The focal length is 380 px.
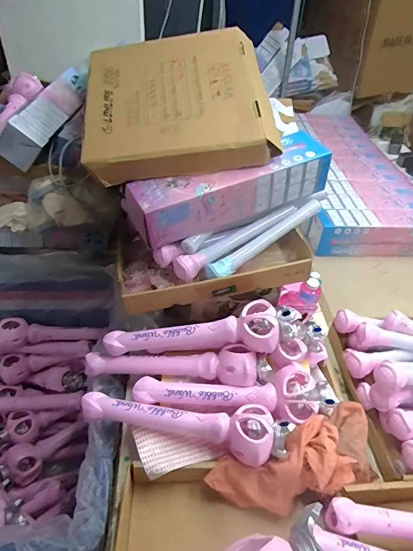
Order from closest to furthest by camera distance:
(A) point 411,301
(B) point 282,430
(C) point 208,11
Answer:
(B) point 282,430 → (A) point 411,301 → (C) point 208,11

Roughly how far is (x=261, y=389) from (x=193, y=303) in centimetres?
21.8

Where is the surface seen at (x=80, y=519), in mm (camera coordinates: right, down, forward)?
(-192, 374, 574)

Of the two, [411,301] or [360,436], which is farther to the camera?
[411,301]

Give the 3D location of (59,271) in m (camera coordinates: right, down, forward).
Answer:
(-0.374, -0.010, 0.955)

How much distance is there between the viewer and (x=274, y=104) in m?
1.267

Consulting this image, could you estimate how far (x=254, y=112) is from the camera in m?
0.744

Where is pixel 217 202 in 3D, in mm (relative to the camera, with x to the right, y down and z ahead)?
(20, -142, 726)

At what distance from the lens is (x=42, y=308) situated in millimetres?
1018

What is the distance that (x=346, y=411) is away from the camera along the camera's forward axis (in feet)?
2.239

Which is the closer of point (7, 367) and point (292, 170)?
point (292, 170)

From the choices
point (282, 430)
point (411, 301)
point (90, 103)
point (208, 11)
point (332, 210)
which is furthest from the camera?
point (208, 11)

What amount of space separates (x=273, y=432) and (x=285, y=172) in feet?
1.617

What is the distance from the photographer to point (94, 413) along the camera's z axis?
658mm

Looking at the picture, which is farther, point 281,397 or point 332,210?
point 332,210

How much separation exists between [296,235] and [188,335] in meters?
0.329

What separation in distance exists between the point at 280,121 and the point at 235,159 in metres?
0.598

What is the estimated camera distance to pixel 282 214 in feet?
2.767

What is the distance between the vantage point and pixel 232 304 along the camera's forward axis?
0.840 metres

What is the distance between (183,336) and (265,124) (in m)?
0.444

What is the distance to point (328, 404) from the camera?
675mm

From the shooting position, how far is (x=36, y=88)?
3.373 ft

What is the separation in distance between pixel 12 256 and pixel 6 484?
547 mm
